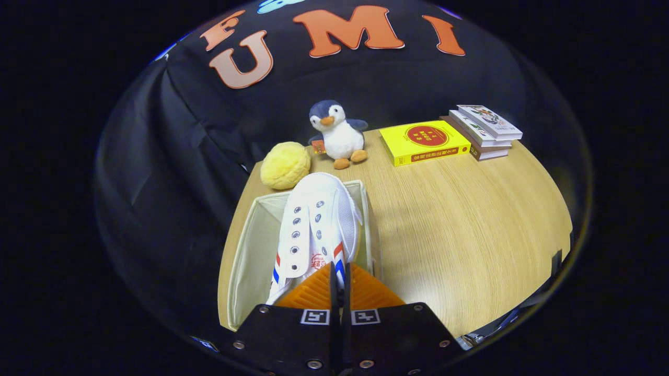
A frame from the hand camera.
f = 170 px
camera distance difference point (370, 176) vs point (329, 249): 32.8 centimetres.
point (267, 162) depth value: 46.6 centimetres.
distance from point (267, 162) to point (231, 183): 60.4 centimetres.
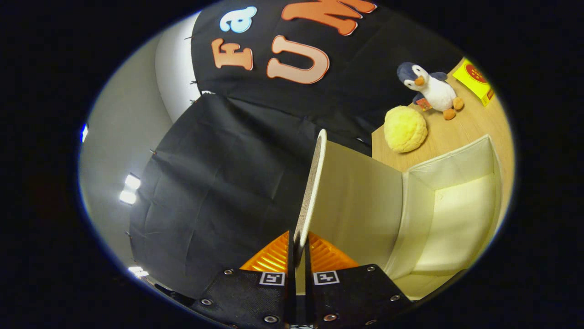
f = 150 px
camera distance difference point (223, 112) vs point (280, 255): 74.1 centimetres.
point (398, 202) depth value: 20.7 centimetres.
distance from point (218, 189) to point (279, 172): 35.3 centimetres.
